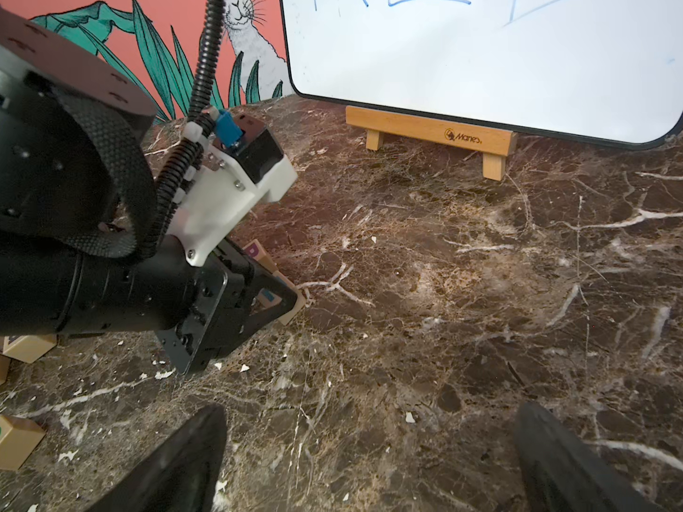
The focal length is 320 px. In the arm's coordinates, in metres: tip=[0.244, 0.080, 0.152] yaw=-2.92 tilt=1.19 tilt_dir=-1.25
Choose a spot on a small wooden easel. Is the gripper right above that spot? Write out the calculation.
Small wooden easel: pixel (493, 141)
Spot straight below the gripper: (424, 477)
Error right in the image ≈ 0.097 m
Error up in the image ≈ 0.228 m
Image right, in the arm's axes = (cos(yaw), sin(yaw)) = (cos(-2.92), sin(-2.92)) = (-0.976, -0.220)
Image up, in the arm's axes = (-sin(yaw), cos(yaw)) = (0.220, -0.976)
Move = error right * image right + error up * image up = 0.097 * (-0.976, -0.220) + 0.228 * (0.220, -0.976) = (-0.045, -0.244) m
New position = tip + move = (0.244, 0.080) + (-0.045, -0.244) = (0.199, -0.164) m
Length of the move = sqrt((-0.045)^2 + (-0.244)^2) = 0.248 m
Lined up (within 0.02 m)? 0.248 >= 0.02, so no
